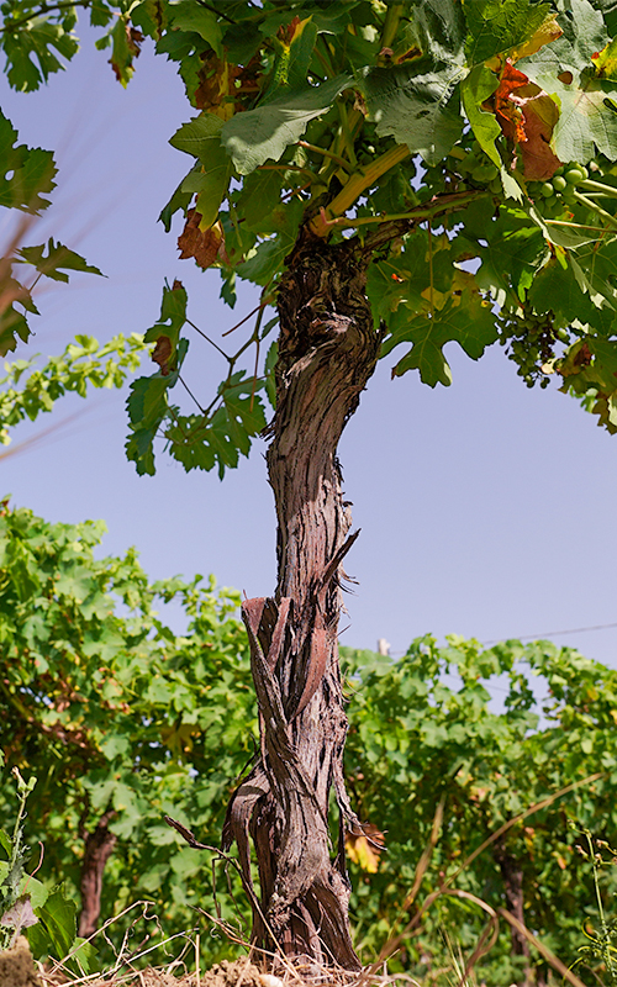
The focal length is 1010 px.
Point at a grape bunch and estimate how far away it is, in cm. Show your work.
Pixel: (530, 342)
Edges: (521, 309), (543, 386)
Apparent size = √((543 - 521)² + (386 - 309)²) = 80 px
Actual size ≈ 9.0 cm
Depth = focal length · actual size / apparent size = 1010 · 9.0 / 80 = 113.6 cm
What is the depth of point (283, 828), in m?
0.730
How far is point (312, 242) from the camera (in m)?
0.900
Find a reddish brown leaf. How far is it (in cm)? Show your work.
Pixel: (527, 122)
Edges: (507, 59), (546, 178)
Apparent size = √((546 - 507)² + (178 - 59)²) = 125 px
Actual size ≈ 9.4 cm
Depth = focal length · actual size / apparent size = 1010 · 9.4 / 125 = 76.0 cm
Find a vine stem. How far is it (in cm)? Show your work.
Pixel: (358, 186)
Edges: (312, 231), (406, 144)
Apparent size = √((406 - 312)² + (231 - 144)²) = 128 px
Actual size ≈ 10.8 cm
Depth = focal length · actual size / apparent size = 1010 · 10.8 / 128 = 85.2 cm
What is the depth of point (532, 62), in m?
0.767
